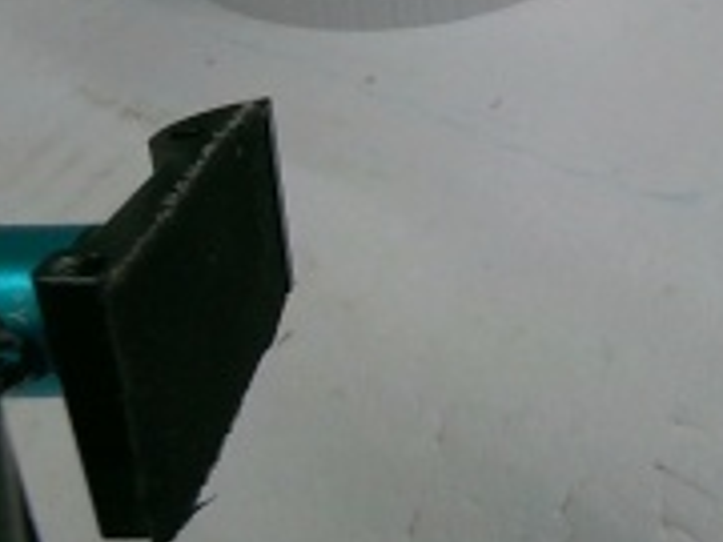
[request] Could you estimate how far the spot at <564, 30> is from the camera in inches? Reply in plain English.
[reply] I'd estimate 9.8 inches.
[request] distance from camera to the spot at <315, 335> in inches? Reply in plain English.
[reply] The depth is 7.6 inches.
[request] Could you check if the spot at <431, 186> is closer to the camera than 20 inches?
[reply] Yes.
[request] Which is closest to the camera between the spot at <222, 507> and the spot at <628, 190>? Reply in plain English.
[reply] The spot at <222, 507> is in front.
